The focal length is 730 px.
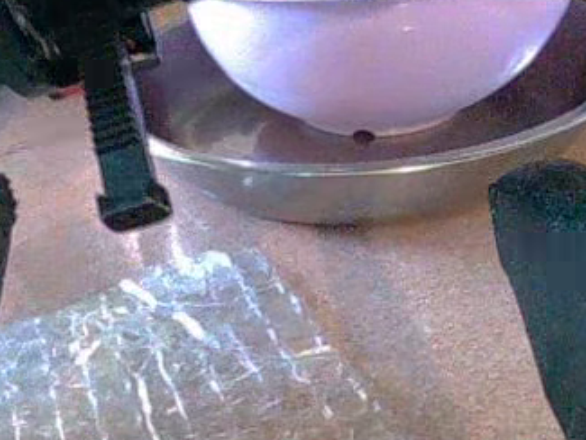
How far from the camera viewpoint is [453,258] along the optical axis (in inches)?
8.39

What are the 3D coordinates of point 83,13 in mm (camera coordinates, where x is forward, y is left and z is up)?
(131, 40, 39)

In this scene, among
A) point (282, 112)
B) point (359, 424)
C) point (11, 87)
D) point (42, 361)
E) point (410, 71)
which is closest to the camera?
point (11, 87)

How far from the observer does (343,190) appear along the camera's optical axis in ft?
0.65

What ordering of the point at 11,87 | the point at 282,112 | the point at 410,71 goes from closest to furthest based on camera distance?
the point at 11,87 → the point at 410,71 → the point at 282,112

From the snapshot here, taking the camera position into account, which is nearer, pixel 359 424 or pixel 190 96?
pixel 359 424

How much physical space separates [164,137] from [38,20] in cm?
13.5

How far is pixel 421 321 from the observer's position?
0.19 meters

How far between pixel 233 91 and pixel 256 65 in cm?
5.9

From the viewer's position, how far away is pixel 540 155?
20.2 cm

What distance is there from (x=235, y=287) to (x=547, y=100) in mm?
122

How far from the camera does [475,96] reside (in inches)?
9.39

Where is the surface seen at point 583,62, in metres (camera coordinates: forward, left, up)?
(0.248, -0.095, 0.052)

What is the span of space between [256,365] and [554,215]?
0.365 ft

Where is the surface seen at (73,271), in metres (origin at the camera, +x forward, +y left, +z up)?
(0.229, 0.071, -0.017)

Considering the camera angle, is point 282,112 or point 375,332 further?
point 282,112

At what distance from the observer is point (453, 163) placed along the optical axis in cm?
19.1

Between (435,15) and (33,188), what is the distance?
0.550ft

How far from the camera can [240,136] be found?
272mm

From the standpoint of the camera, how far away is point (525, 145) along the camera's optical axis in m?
0.19

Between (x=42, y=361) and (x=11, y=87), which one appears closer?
(x=11, y=87)

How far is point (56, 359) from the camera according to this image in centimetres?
19.1
